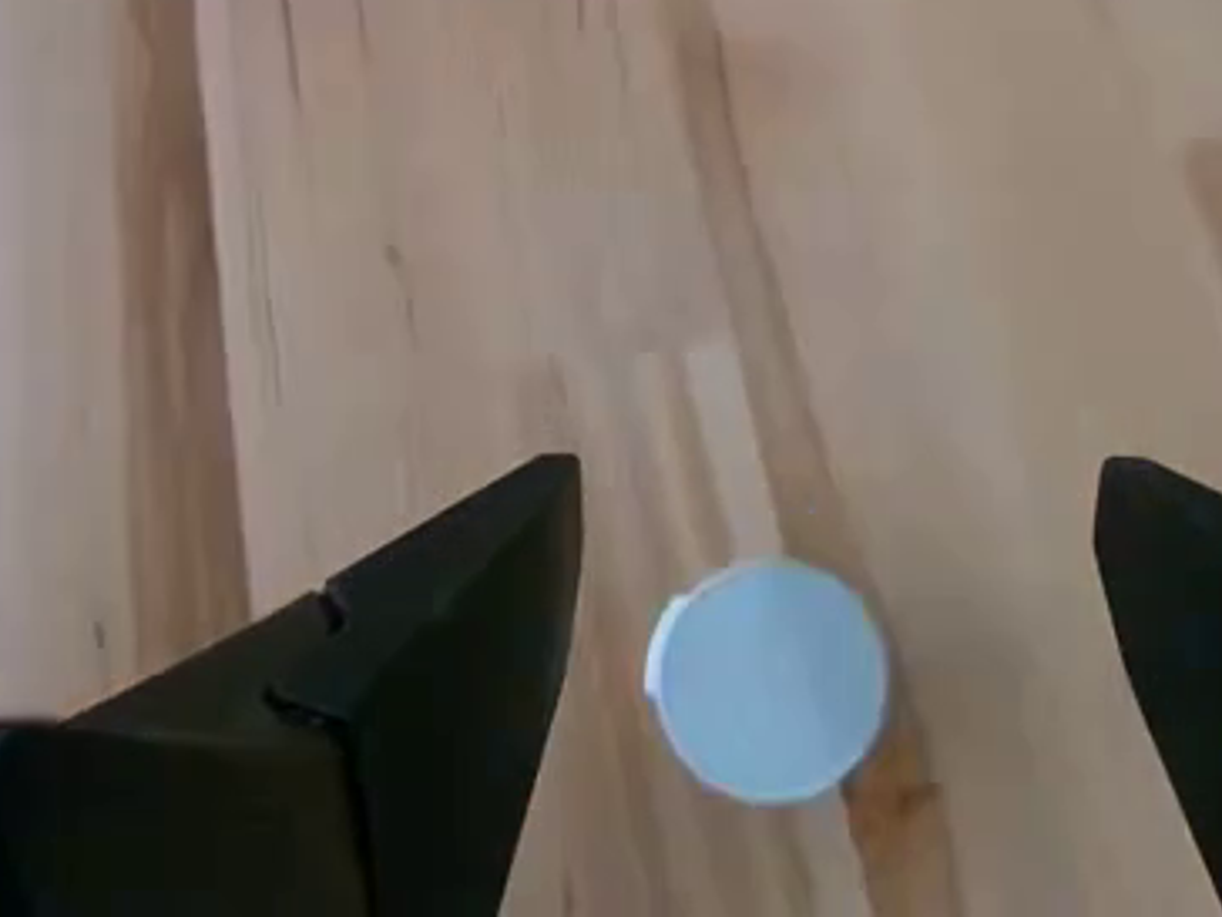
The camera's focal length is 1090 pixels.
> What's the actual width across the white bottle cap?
The estimated width of the white bottle cap is 2.6 centimeters.
